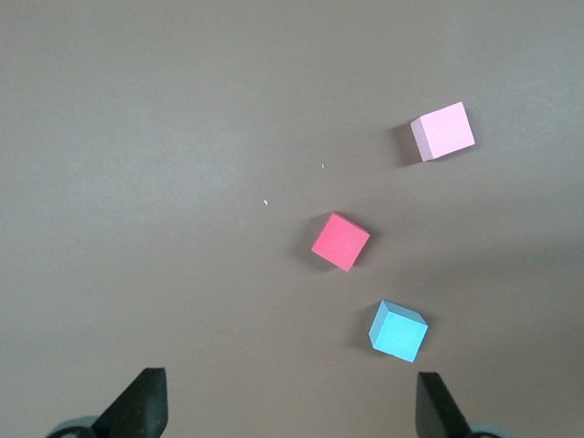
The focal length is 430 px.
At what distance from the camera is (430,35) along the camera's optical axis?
0.611 m

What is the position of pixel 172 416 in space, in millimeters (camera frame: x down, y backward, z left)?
(317, -678, 190)

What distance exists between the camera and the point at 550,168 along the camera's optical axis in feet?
2.019

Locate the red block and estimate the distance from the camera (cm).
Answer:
[341, 241], 58.0 cm

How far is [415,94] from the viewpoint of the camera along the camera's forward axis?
61.8 centimetres

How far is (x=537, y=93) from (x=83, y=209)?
699mm

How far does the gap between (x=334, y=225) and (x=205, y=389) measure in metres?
0.339

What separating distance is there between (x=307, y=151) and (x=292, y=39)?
16.1cm

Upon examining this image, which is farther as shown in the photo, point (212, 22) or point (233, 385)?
point (233, 385)

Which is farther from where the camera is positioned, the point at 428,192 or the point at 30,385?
the point at 30,385

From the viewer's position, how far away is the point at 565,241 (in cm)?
62.2

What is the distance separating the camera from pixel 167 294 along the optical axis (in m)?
0.661

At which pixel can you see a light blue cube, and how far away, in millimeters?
(397, 331), 595 millimeters

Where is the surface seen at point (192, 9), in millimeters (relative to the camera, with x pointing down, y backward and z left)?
(-300, -625, 142)

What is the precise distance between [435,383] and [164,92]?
1.977 ft

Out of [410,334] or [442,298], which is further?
[442,298]

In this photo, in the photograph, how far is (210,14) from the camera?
625 millimetres

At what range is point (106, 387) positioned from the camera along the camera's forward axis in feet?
2.228

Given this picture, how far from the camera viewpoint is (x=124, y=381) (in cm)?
67.7
